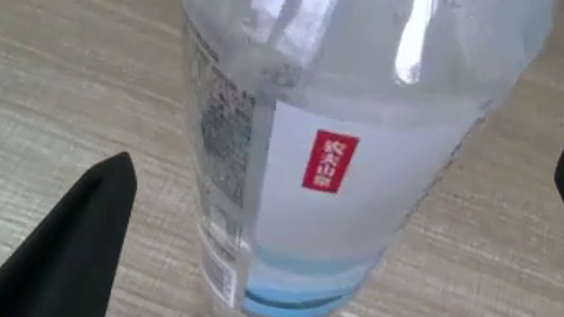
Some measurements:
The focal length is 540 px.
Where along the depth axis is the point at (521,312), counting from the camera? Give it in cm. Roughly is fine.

Approximately 21 cm.

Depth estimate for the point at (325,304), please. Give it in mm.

Approximately 134 mm.

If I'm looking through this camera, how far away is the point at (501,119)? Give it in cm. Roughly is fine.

Approximately 26 cm.

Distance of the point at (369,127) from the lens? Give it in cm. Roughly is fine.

Approximately 7 cm.

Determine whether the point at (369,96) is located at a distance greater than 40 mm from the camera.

Yes.

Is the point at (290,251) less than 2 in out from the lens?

No.

